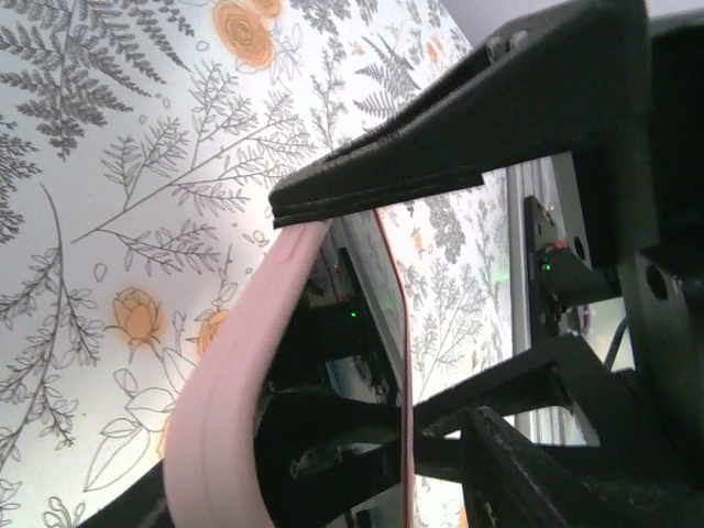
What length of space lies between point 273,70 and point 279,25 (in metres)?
0.039

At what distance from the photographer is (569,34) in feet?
0.248

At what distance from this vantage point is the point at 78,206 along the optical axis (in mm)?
171

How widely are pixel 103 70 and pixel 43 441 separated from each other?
143 mm

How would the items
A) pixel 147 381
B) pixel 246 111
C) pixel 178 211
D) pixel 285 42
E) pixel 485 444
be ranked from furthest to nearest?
pixel 285 42 > pixel 246 111 > pixel 178 211 > pixel 147 381 > pixel 485 444

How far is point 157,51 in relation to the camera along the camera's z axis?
216 millimetres

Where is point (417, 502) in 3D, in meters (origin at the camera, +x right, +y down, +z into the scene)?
(0.037, 0.134, 0.268)

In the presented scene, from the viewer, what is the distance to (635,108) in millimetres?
76

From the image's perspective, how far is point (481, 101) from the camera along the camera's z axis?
8.5cm

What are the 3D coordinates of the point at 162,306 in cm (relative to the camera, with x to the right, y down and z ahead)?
(-7.4, 1.7, 18.5)

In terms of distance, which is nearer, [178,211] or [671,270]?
[671,270]

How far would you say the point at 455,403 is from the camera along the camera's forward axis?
0.147 metres

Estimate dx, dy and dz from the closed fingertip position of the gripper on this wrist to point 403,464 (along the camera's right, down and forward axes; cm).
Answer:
(1.3, 1.8, 2.8)

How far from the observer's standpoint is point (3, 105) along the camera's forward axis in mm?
161

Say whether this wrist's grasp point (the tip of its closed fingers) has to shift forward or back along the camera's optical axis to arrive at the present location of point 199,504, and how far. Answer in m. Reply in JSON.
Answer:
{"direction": "back", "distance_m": 0.039}

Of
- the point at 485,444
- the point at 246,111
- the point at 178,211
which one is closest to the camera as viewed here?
the point at 485,444

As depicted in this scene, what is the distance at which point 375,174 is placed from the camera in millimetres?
99

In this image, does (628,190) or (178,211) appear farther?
(178,211)

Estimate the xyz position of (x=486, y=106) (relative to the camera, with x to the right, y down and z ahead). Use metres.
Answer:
(0.024, -0.028, 0.084)

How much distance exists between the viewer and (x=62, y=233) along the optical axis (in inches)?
6.46

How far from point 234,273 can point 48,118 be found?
0.093 metres

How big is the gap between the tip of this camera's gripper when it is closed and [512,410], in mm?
80

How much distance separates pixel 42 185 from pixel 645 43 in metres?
0.178

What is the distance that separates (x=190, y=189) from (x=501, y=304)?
304 mm

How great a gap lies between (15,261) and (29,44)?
0.084 meters

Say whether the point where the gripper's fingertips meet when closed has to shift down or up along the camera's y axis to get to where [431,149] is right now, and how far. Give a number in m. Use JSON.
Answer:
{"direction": "up", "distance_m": 0.056}
